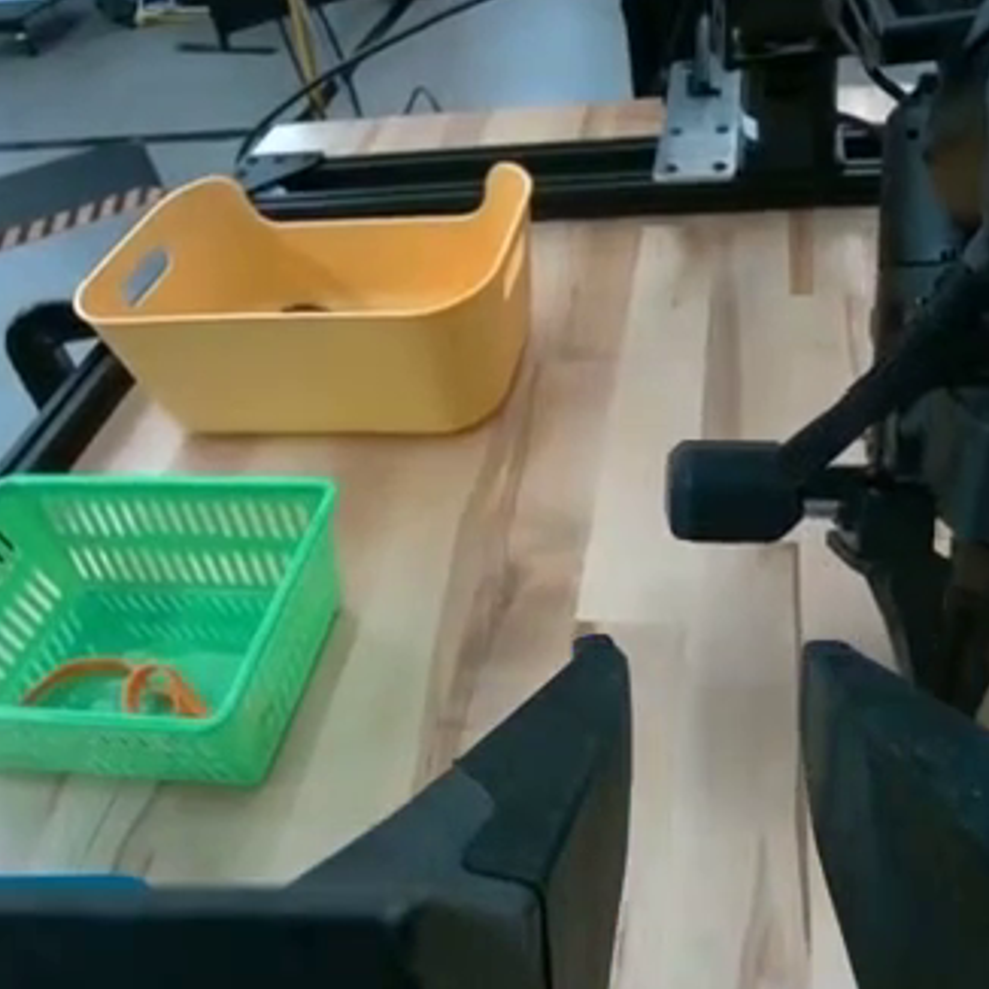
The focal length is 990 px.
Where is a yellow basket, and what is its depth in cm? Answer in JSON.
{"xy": [292, 329], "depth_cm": 42.3}
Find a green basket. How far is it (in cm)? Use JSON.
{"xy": [165, 571], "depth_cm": 41.1}
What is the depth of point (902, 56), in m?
0.27
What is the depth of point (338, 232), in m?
0.54
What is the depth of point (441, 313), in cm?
41.3
